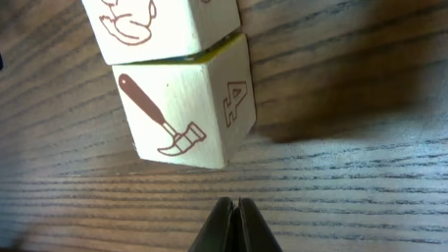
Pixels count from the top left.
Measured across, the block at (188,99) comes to 4cm.
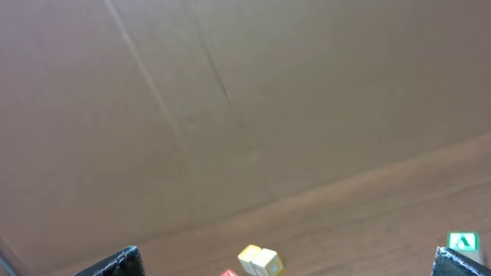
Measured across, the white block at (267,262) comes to 4cm.
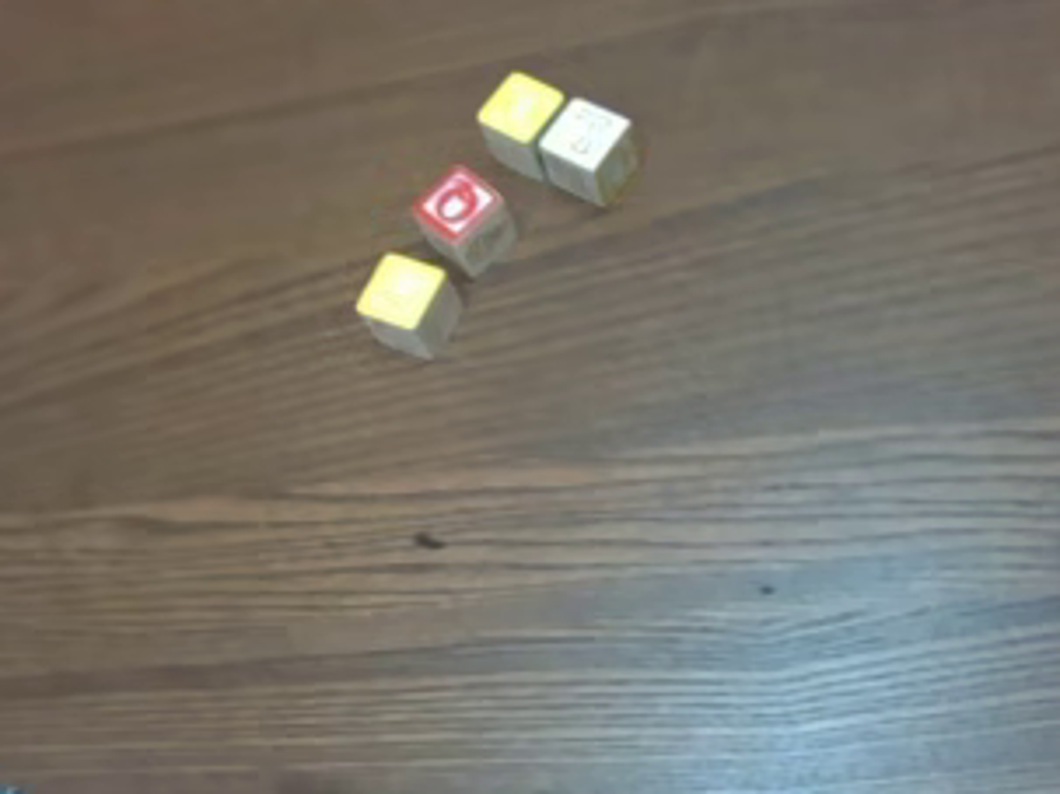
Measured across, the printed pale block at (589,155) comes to 4cm.
